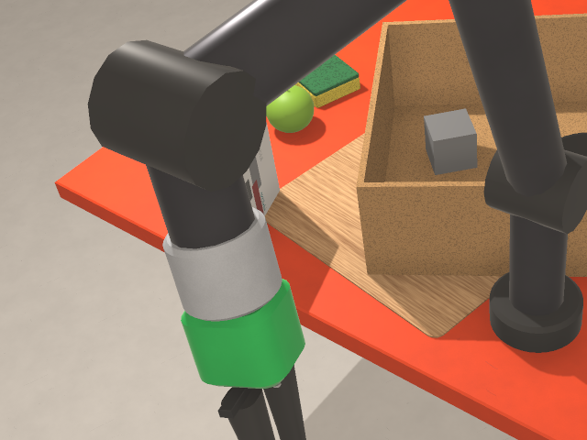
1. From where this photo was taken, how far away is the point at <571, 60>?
Maybe 1133 mm.
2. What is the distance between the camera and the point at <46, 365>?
Maybe 1962 mm.
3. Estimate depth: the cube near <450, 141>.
Estimated at 1075 mm.
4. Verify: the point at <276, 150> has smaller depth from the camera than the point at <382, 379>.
yes
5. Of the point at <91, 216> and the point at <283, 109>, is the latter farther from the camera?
no
